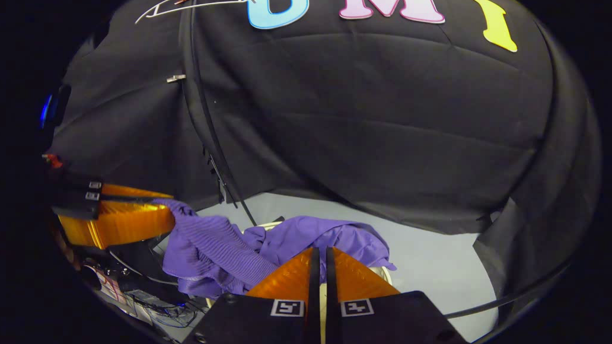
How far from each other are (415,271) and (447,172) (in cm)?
48.9

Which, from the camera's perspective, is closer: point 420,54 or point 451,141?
point 420,54

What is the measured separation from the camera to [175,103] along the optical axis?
0.81m

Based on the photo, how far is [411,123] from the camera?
0.57 m

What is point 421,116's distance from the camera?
1.771 ft

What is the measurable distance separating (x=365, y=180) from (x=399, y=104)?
1.350 feet

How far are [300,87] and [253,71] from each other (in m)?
0.24

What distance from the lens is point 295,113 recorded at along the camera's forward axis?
2.475 ft

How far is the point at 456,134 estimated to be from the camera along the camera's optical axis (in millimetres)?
508

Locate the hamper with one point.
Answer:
(383, 270)

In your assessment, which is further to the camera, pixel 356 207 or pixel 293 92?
pixel 356 207

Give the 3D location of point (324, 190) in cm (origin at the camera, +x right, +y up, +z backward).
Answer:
(9.5, -11.0, -100.2)

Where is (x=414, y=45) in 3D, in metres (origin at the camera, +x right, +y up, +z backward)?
(0.329, 0.448, -0.393)

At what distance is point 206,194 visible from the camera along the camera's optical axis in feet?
3.79

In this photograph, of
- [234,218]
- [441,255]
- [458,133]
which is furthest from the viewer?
[234,218]

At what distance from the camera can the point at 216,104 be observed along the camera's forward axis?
2.852ft

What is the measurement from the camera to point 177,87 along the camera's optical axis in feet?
2.54

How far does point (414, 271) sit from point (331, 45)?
3.401 feet
